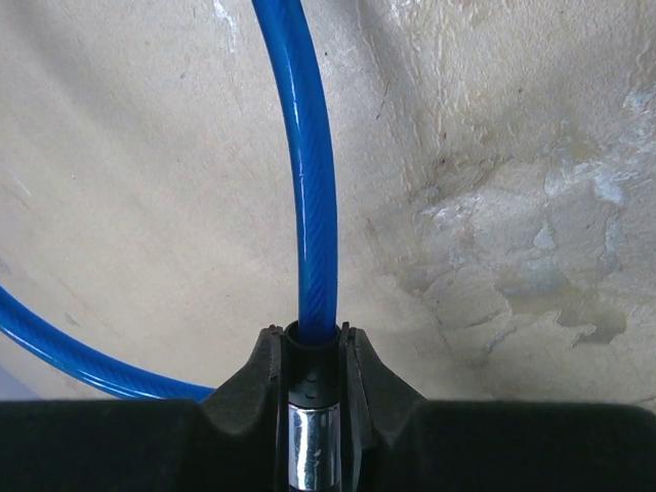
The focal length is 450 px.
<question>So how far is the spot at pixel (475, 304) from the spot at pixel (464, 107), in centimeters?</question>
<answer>My estimate is 8.3 centimeters.</answer>
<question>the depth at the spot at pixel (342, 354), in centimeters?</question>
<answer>The camera is 12.9 centimeters from the spot at pixel (342, 354).</answer>
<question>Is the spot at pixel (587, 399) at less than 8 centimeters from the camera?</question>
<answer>no</answer>
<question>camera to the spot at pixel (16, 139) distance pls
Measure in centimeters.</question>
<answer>Roughly 24.5 centimeters from the viewpoint.</answer>
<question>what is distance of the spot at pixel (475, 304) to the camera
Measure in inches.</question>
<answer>The camera is 7.1 inches from the spot at pixel (475, 304).</answer>
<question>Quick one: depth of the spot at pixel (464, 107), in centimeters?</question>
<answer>13.4 centimeters, roughly.</answer>
